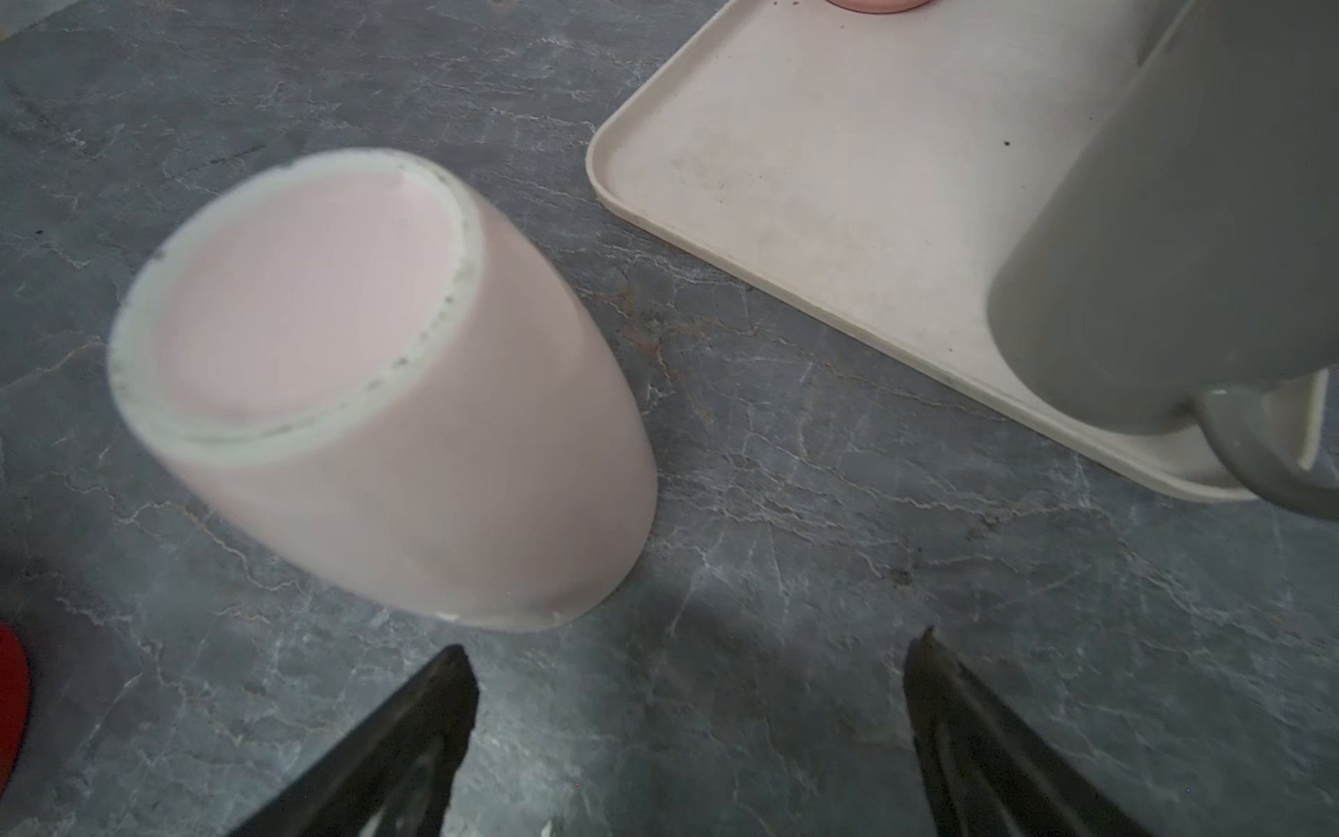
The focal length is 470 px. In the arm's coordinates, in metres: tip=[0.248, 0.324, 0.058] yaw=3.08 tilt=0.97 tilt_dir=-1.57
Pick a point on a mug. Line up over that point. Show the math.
Mug: at (391, 405)
Spot straight below the gripper: (698, 674)
Error right in the picture ≈ -0.034 m
Error up in the picture ≈ 0.029 m
Picture right, in the arm's axes = (cos(yaw), sin(yaw)) = (cos(3.08), sin(3.08)) = (-0.998, 0.062)
Picture up, in the arm's axes = (-sin(yaw), cos(yaw)) = (-0.062, -0.998)
Move = error right × picture right + error up × picture up = -0.034 × (-0.998, 0.062) + 0.029 × (-0.062, -0.998) = (0.032, -0.031) m
Target = tip + move = (0.248, 0.324) + (0.032, -0.031) = (0.280, 0.293) m
Length of the move = √(0.032² + (-0.031)²) = 0.045 m
Lined up to begin with (within 0.02 m)? 0.045 ≥ 0.02, so no
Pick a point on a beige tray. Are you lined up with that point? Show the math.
Beige tray: at (834, 182)
Spot straight below the gripper: (698, 674)
Error right in the picture ≈ 0.064 m
Error up in the picture ≈ 0.178 m
Picture right, in the arm's axes = (cos(yaw), sin(yaw)) = (cos(3.08), sin(3.08)) = (-0.998, 0.062)
Picture up, in the arm's axes = (-sin(yaw), cos(yaw)) = (-0.062, -0.998)
Move = error right × picture right + error up × picture up = 0.064 × (-0.998, 0.062) + 0.178 × (-0.062, -0.998) = (-0.075, -0.174) m
Target = tip + move = (0.248, 0.324) + (-0.075, -0.174) = (0.173, 0.150) m
Length of the move = √((-0.075)² + (-0.174)²) = 0.189 m
Lined up (within 0.02 m)? 0.189 ≥ 0.02, so no
